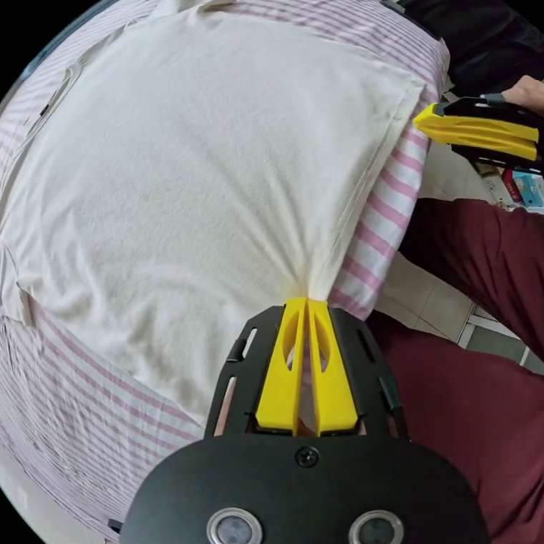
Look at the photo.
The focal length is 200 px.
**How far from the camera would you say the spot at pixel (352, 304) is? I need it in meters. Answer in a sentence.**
Along the camera's viewing axis, the spot at pixel (352, 304) is 0.210 m out.

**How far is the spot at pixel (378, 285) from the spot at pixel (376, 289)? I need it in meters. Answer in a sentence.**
The spot at pixel (376, 289) lies at a distance from the spot at pixel (378, 285) of about 0.004 m.

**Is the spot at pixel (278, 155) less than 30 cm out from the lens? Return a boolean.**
True

